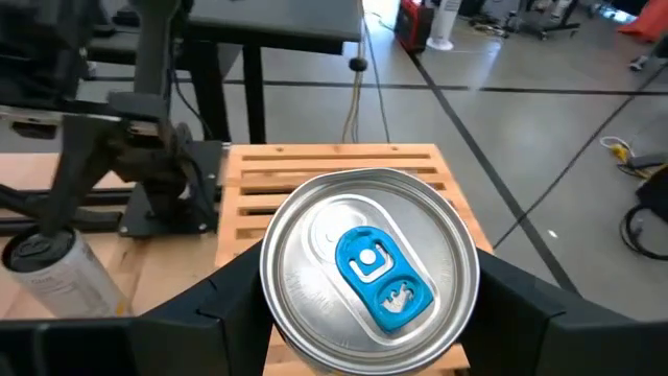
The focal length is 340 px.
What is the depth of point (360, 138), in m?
2.133
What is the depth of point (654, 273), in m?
1.564
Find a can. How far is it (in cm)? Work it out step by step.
Pixel: (370, 266)
Edges: (260, 271), (479, 271)
Span in pixels = 479 - 260 = 219 px
True span ≈ 5.1 cm
Depth = focal length · true span / span in pixels = 340 · 5.1 / 219 = 7.9 cm
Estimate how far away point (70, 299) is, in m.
0.311
